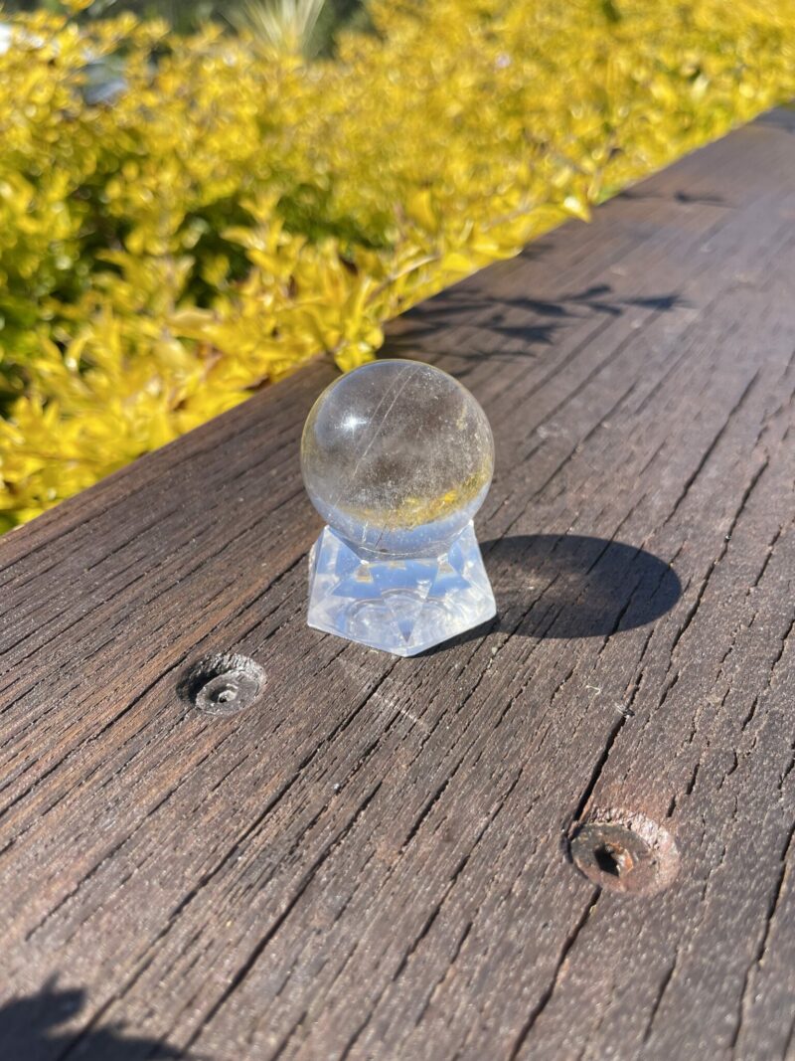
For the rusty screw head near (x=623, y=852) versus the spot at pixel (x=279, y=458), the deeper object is the spot at pixel (x=279, y=458).
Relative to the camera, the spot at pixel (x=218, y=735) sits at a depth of 15.7 centimeters.
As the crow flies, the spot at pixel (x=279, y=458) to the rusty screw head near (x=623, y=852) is 9.0 centimeters.
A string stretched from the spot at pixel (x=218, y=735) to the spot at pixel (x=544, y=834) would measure 3.9 centimeters.
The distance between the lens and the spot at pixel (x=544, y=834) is 14.7 centimeters.
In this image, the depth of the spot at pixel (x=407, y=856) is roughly 14.5 centimeters.
